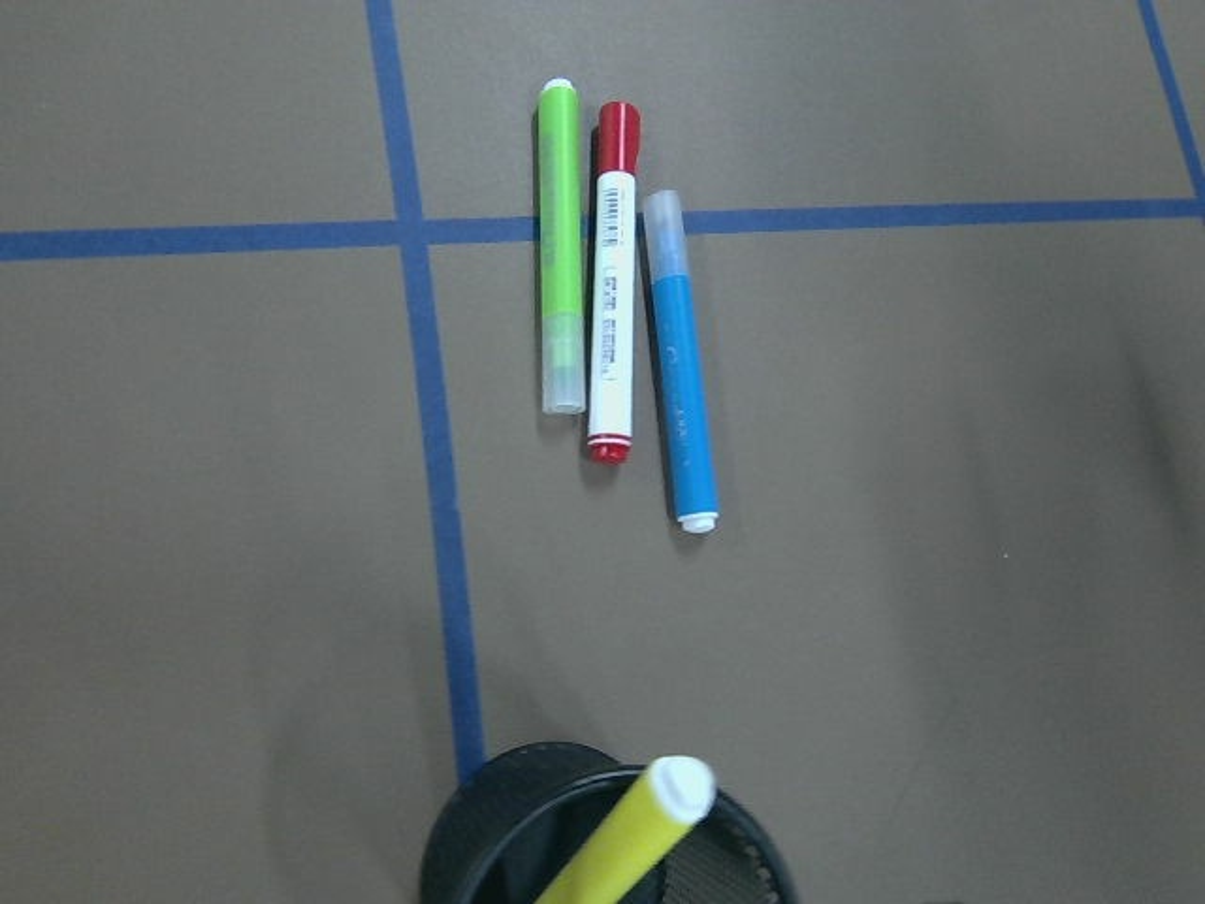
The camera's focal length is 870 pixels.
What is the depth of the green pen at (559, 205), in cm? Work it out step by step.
Physical size ~ 13.3 cm
Endpoints: (557, 79), (564, 413)
Apparent size = sqrt((564 - 557)**2 + (413 - 79)**2) = 334 px
Distance from the camera = focal length * physical size / apparent size = 870 * 13.3 / 334 = 34.6 cm
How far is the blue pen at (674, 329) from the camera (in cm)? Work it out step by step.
Physical size ~ 13.4 cm
Endpoints: (658, 193), (699, 531)
Apparent size = sqrt((699 - 658)**2 + (531 - 193)**2) = 340 px
Distance from the camera = focal length * physical size / apparent size = 870 * 13.4 / 340 = 34.3 cm
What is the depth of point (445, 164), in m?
0.34
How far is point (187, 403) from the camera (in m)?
0.29
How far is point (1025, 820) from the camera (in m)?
0.34
